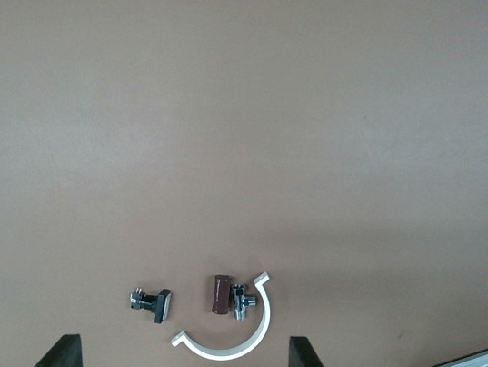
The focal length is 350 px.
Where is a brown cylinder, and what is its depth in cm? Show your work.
Pixel: (221, 296)
Edges: (220, 314), (223, 275)
Size in the image = √((223 - 220)² + (314 - 275)²) = 39 px
Physical size ≈ 6.5 cm
Depth = focal length × physical size / size in the image = 350 × 6.5 / 39 = 58.3 cm
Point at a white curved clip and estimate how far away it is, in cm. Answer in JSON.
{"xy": [214, 354], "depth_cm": 60.0}
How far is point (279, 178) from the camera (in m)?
0.584
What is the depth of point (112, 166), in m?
0.575
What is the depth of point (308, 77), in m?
0.566
